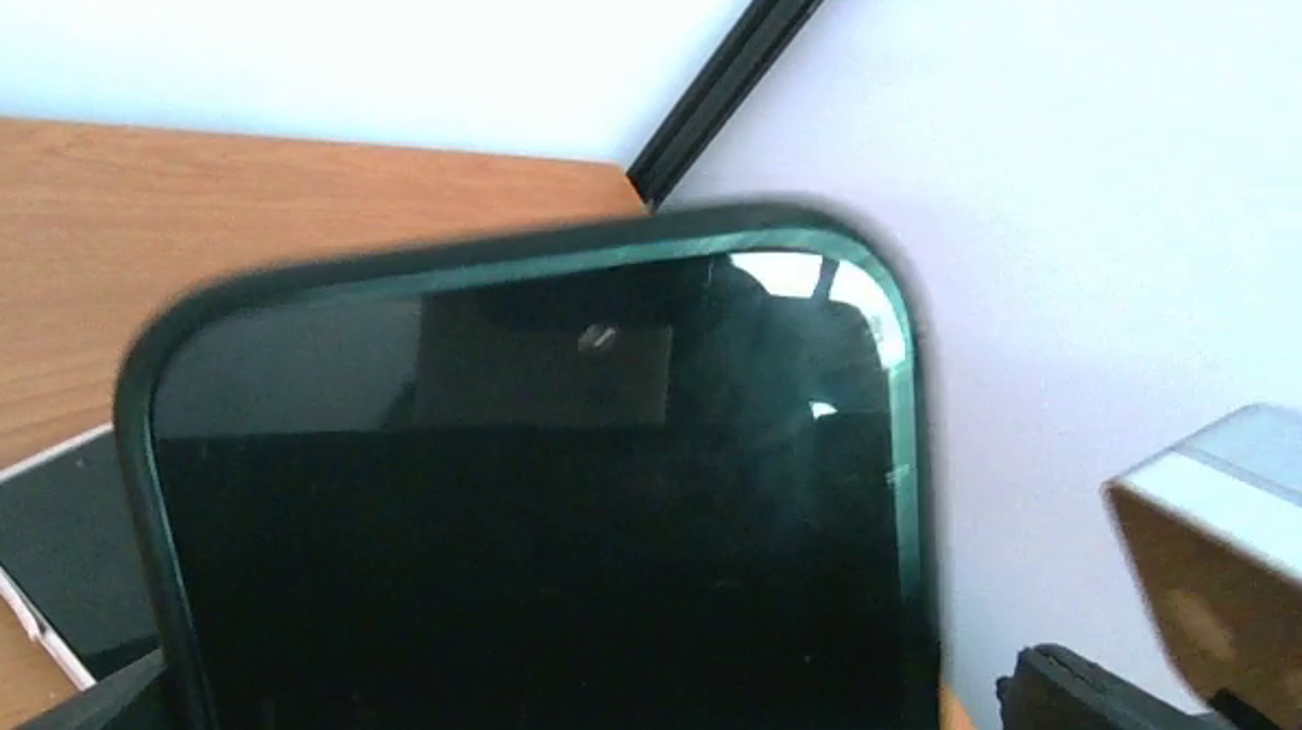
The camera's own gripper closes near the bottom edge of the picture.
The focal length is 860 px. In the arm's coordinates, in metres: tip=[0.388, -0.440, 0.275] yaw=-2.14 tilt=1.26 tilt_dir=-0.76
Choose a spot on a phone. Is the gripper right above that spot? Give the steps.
Phone: pixel (44, 526)
Where the gripper would land: (609, 700)
Offset right in the image ≈ -0.093 m
Offset up in the image ≈ 0.134 m
Image right, in the arm's axes = (cos(yaw), sin(yaw)) = (cos(-2.14), sin(-2.14)) = (-0.539, -0.842)
Image up, in the arm's axes = (-sin(yaw), cos(yaw)) = (0.842, -0.539)
Move = offset right × image right + offset up × image up = -0.093 × (-0.539, -0.842) + 0.134 × (0.842, -0.539) = (0.163, 0.006) m
New position = tip + move = (0.388, -0.440) + (0.163, 0.006) = (0.551, -0.434) m
Distance to move = √(0.163² + 0.006²) = 0.163 m
Lined up (within 0.02 m)? 0.163 ≥ 0.02, so no
